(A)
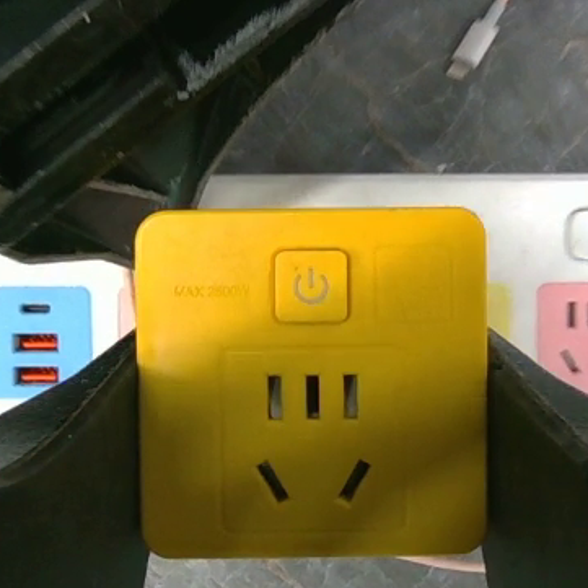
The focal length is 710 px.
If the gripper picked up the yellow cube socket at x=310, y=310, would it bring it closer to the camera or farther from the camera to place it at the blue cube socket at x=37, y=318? farther
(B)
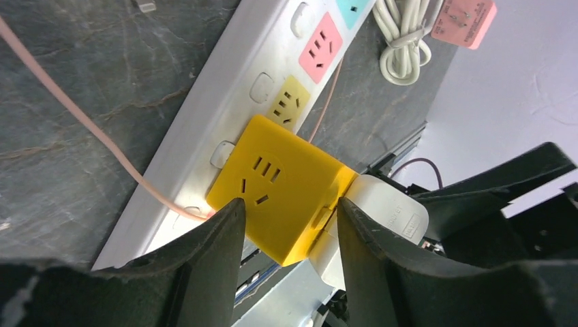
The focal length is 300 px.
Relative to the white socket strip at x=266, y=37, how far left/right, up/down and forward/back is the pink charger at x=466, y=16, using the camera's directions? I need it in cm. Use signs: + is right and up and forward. (+24.7, +13.7, +25.0)
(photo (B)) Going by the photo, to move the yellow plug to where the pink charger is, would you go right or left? right
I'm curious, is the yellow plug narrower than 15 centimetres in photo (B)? yes
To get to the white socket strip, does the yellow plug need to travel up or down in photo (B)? up
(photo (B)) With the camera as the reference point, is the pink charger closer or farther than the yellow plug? farther
